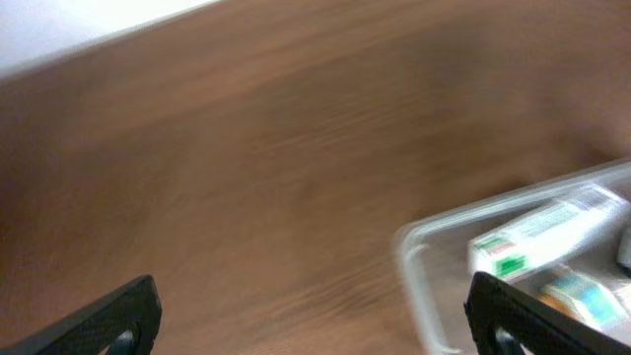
Of pixel (217, 304) and pixel (207, 37), the one farther from the camera is pixel (207, 37).
From where the picture was taken, pixel (581, 78) is about 355mm away.
Of the two, pixel (436, 25) and pixel (353, 299), the one nearest the camera is pixel (353, 299).
The camera depth at pixel (320, 143) is 364mm.
Pixel (21, 125) sits 410mm from the camera.
The distance of pixel (581, 78) from pixel (320, 143) is about 301mm.
From pixel (207, 37) to pixel (436, 25) it is 292mm.
